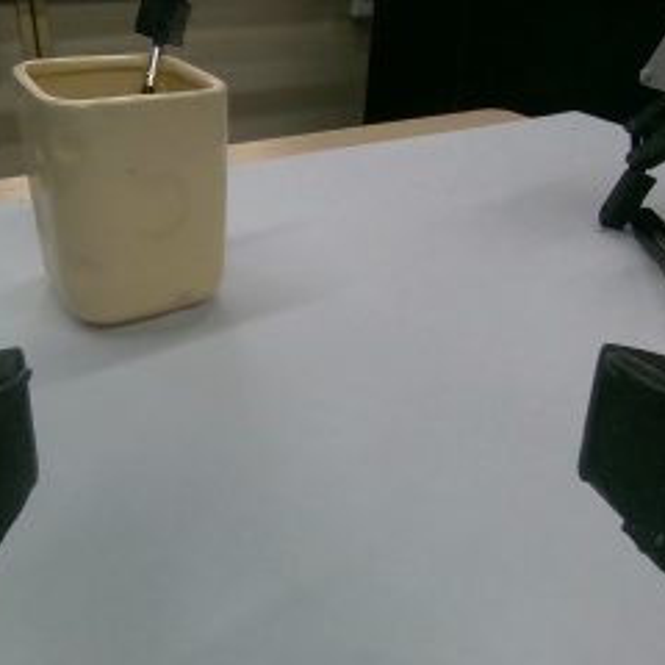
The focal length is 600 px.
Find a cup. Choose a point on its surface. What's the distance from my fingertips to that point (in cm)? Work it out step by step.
Where the fingertips would meet: at (299, 372), depth ≈ 11.4 cm
Cup: at (123, 145), depth ≈ 24.2 cm
Ahead = object depth - fingertip depth = 24.2 - 11.4 = 12.8 cm
Right of the fingertips ≈ -6.0 cm
Down from the fingertips ≈ -8.3 cm
Distance = √(ahead² + right² + down²) = √(12.8² + (-6.0)² + (-8.3)²) = 16.4 cm
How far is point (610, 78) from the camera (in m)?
1.099
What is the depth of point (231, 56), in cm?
160.3
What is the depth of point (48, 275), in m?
0.311
